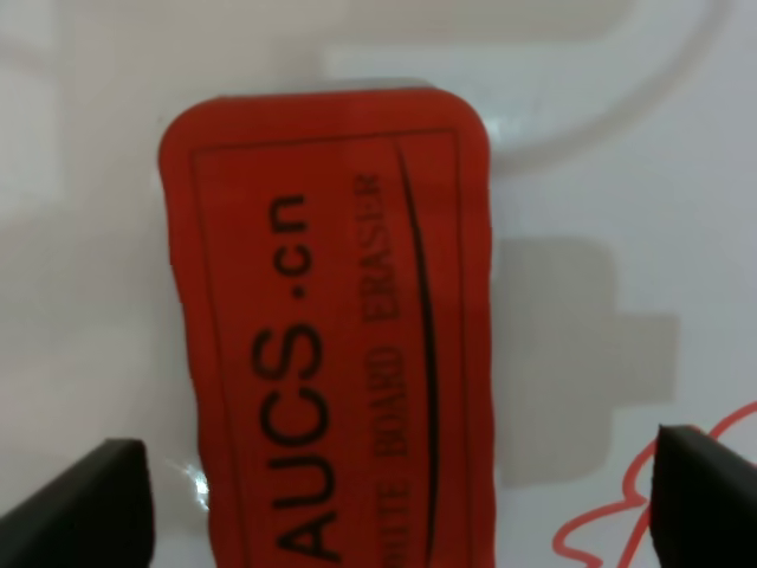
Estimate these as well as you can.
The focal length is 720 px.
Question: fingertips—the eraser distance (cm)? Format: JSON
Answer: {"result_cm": 2.5}

